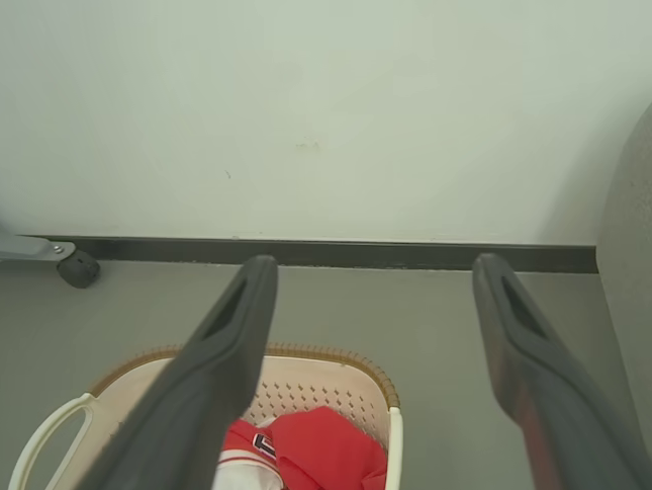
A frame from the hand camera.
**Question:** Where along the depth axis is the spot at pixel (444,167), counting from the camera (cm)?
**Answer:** Around 60.9cm.

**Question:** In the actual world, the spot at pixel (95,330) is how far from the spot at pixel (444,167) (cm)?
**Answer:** Around 55.7cm.

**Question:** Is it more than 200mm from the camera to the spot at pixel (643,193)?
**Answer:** Yes.

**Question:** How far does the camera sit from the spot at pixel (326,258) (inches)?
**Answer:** Around 29.9in.

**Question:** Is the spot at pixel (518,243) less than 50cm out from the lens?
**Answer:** No.

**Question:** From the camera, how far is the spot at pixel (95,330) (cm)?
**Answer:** Around 77.0cm.

